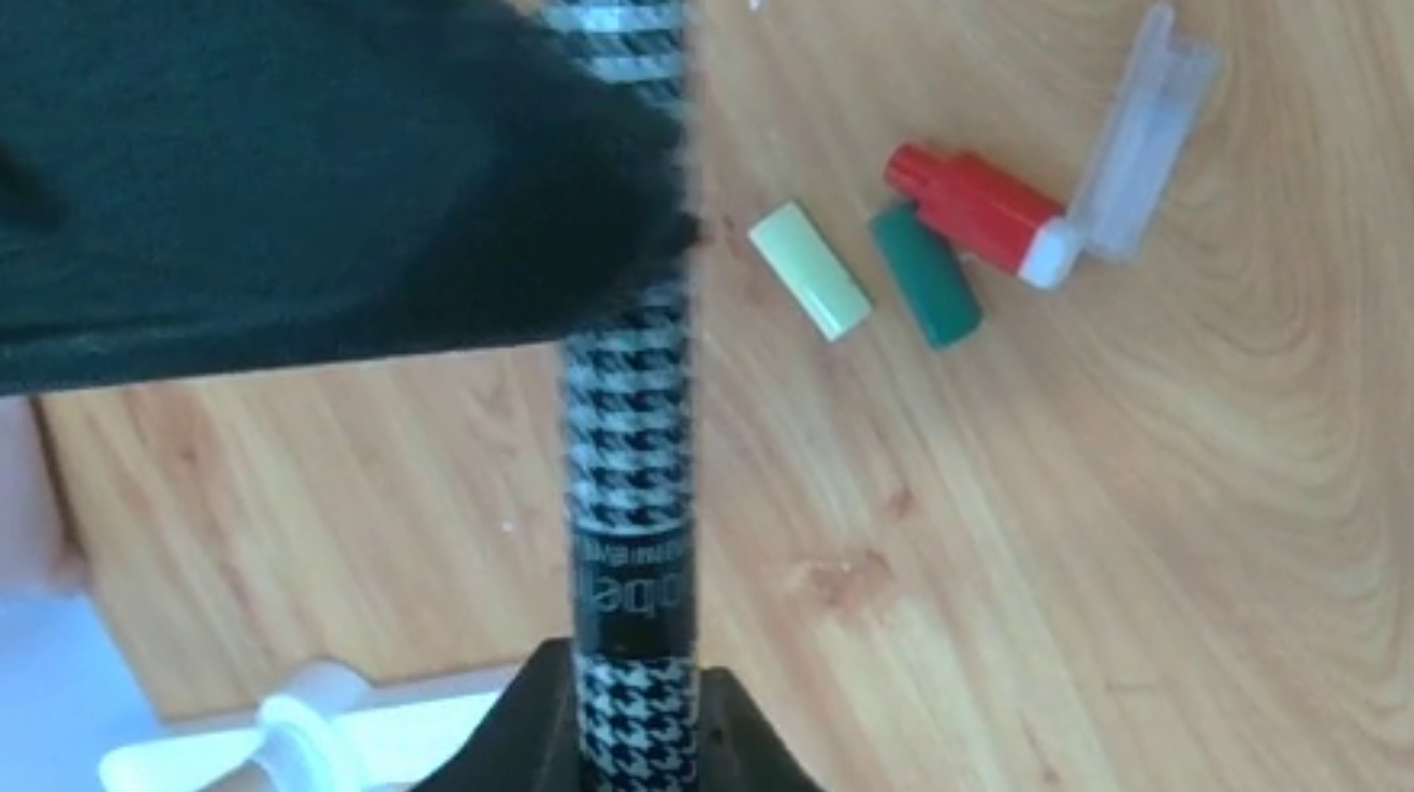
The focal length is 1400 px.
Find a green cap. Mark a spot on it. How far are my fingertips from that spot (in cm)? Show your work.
Where the fingertips would meet: pixel (636, 680), depth ≈ 14.9 cm
Green cap: pixel (916, 252), depth ≈ 28.5 cm
Forward = object depth - fingertip depth = 28.5 - 14.9 = 13.6 cm
Right of the fingertips ≈ 5.7 cm
Down from the fingertips ≈ -7.0 cm
Straight-line distance = √(forward² + right² + down²) = √(13.6² + 5.7² + (-7.0)²) = 16.3 cm
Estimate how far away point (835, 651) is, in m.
0.360
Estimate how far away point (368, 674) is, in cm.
51.2
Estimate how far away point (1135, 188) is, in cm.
25.2
